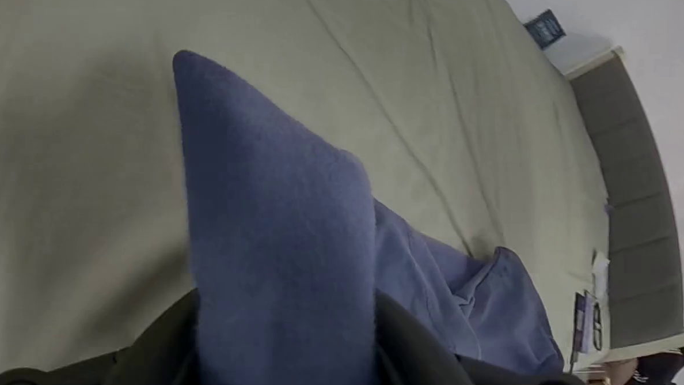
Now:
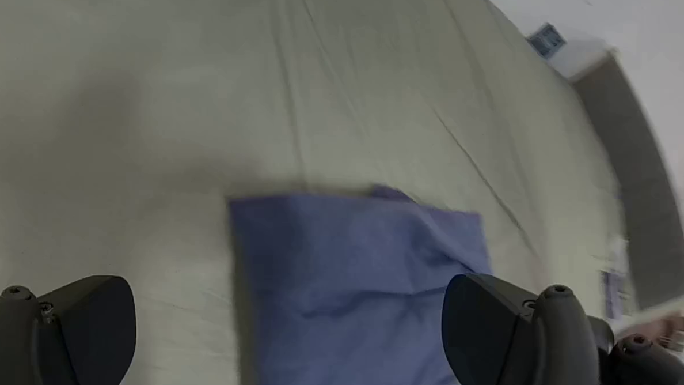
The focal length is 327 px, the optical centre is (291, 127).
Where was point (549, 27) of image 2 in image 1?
[549, 14]
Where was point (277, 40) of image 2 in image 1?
out of view
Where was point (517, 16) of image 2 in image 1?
out of view
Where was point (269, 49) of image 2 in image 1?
out of view
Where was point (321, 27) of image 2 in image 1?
out of view
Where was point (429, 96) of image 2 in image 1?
out of view
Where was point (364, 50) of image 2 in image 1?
out of view
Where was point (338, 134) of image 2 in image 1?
out of view
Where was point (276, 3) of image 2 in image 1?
out of view
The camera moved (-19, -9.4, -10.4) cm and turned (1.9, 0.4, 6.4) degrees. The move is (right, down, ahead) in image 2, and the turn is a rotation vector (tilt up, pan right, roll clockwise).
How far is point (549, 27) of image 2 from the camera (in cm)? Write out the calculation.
Same point in image 1: (549, 14)
Lens distortion: too large to triangulate
Depth ≈ 113.2 cm
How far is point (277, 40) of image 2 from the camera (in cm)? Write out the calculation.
Same point in image 1: out of view, so can't triangulate
Depth ≈ 30.5 cm
